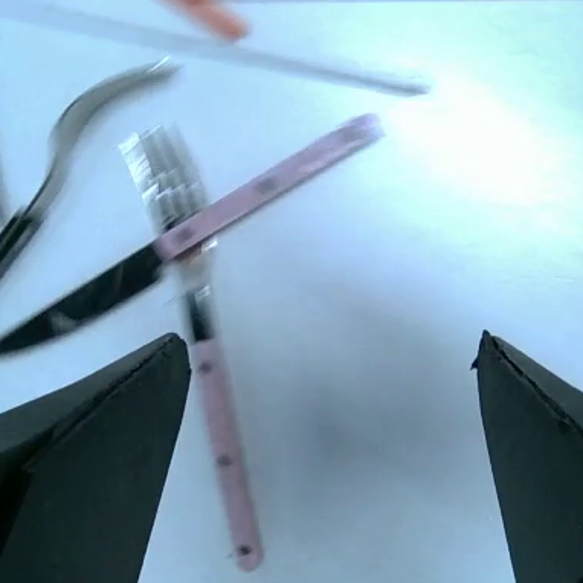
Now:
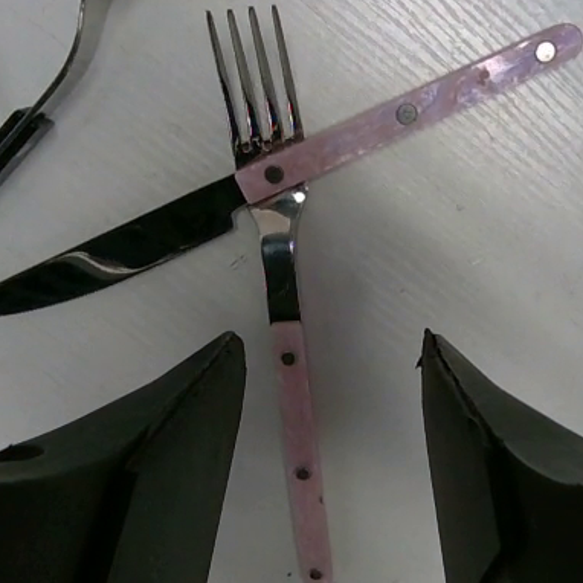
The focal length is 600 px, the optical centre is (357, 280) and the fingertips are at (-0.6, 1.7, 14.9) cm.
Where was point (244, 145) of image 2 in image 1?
[164, 221]
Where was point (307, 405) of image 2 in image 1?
[226, 403]
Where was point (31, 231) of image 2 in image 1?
[26, 297]
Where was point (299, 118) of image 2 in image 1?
[199, 197]
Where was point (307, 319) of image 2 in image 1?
[223, 339]
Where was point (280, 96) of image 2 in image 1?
[185, 183]
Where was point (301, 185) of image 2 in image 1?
[206, 242]
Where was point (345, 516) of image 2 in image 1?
[271, 498]
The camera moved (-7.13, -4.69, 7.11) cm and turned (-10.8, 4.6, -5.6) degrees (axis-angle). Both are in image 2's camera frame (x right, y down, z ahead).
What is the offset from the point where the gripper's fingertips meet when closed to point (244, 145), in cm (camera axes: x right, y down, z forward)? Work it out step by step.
In image 1: (164, 221)
Lens distortion: small
Without the rotation = (164, 221) rotated by (10.8, -4.6, 5.6) degrees = (113, 77)
Disparity in x = 113 - 244 = -131 px
Pixels from centre = 113 - 357 = -244 px
Depth = (focal length * move right - pixels from centre * move ahead) / disparity = (600 * (-7.13) - (-244) * 7.11) / (-131) = (-4278 - (-1734.84)) / (-131) = -2543.16 / (-131) = 19.4 cm
Right of the camera = (x - centre x) * depth / focal length = (244 - 357) * 19.4 / 600 = -3.7 cm
Down from the camera = (y - centre y) * depth / focal length = (145 - 280) * 19.4 / 600 = -4.4 cm
From the fingertips = (right, down, depth) - fingertips = (-3.7, -4.4, 19.4) - (-0.6, 1.7, 14.9) = (-3.1, -6.1, 4.5) cm
Between the fingers? no
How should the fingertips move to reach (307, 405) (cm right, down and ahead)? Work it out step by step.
In image 1: (226, 403)
Lens distortion: small
Without the rotation = (226, 403) rotated by (10.8, -4.6, 5.6) degrees = (171, 274)
Disparity in x = 171 - 307 = -136 px
Pixels from centre = 171 - 357 = -186 px
Depth = (focal length * move right - pixels from centre * move ahead) / disparity = (600 * (-7.13) - (-186) * 7.11) / (-136) = (-4278 - (-1322.46)) / (-136) = -2955.54 / (-136) = 21.7 cm
Right of the camera = (x - centre x) * depth / focal length = (307 - 357) * 21.7 / 600 = -1.8 cm
Down from the camera = (y - centre y) * depth / focal length = (405 - 280) * 21.7 / 600 = 4.5 cm
From the fingertips = (right, down, depth) - fingertips = (-1.8, 4.5, 21.7) - (-0.6, 1.7, 14.9) = (-1.2, 2.8, 6.8) cm
Between the fingers? no
